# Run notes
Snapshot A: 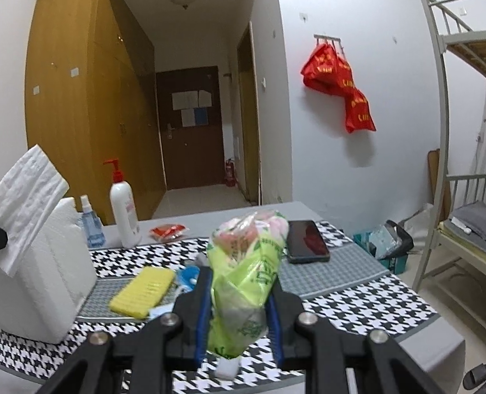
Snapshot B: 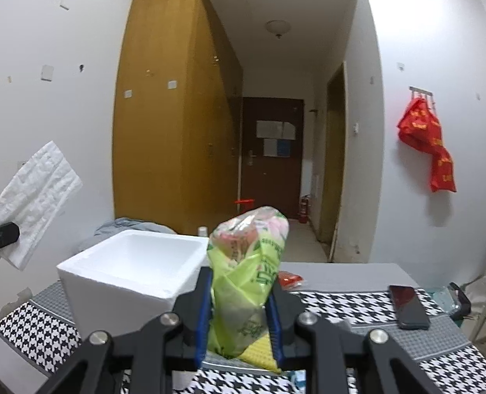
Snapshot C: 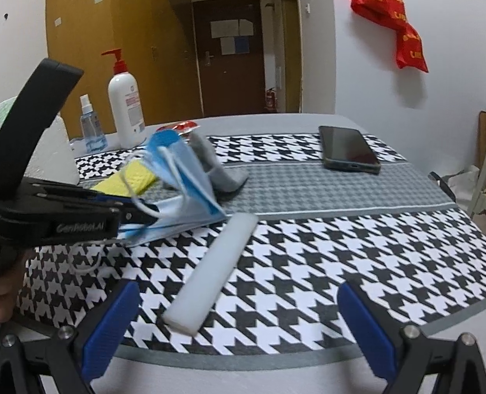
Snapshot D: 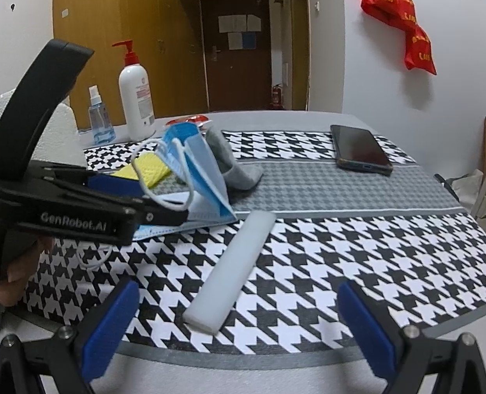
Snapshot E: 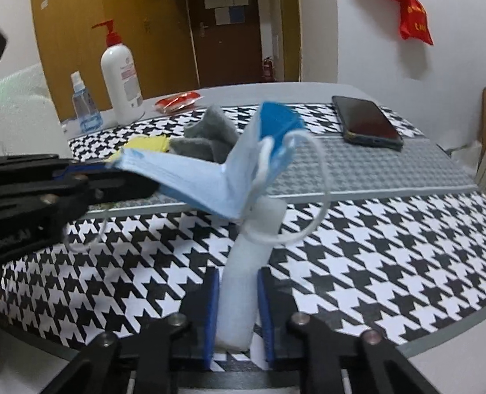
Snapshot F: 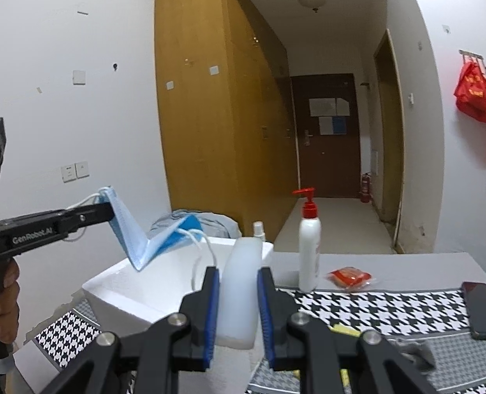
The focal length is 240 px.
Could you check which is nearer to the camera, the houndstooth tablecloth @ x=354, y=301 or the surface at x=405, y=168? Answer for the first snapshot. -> The nearer one is the houndstooth tablecloth @ x=354, y=301.
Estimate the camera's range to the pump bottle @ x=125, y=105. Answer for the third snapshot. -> About 371 millimeters from the camera.
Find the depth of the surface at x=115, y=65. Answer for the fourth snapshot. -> Close to 1172 millimeters.
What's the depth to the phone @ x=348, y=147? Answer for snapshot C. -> 311 millimeters.
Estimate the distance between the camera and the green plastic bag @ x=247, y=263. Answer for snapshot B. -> Approximately 97 millimeters.
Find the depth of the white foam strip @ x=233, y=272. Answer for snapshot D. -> The white foam strip @ x=233, y=272 sits about 144 millimeters away.
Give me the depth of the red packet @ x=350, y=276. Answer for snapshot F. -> The depth is 419 millimeters.
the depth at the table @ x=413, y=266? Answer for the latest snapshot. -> It's about 436 millimeters away.
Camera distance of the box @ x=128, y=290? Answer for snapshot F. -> Around 265 millimeters.
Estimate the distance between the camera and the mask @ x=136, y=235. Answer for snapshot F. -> About 217 millimeters from the camera.
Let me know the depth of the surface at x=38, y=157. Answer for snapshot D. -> I'd say 203 millimeters.
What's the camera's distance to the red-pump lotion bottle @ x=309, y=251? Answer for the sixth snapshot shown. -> Depth: 407 millimeters.
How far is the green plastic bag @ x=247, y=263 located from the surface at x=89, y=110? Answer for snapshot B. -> My estimate is 1662 millimeters.
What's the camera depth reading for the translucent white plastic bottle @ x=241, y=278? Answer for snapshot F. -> It's 119 millimeters away.
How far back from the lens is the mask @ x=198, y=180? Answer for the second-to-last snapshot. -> It's roughly 134 millimeters from the lens.
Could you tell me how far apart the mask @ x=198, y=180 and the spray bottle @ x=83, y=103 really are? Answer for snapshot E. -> That's roughly 405 millimeters.
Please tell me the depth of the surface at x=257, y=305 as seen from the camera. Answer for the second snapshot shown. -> Its depth is about 82 millimeters.
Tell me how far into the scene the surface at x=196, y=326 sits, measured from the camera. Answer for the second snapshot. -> Somewhere near 67 millimeters.
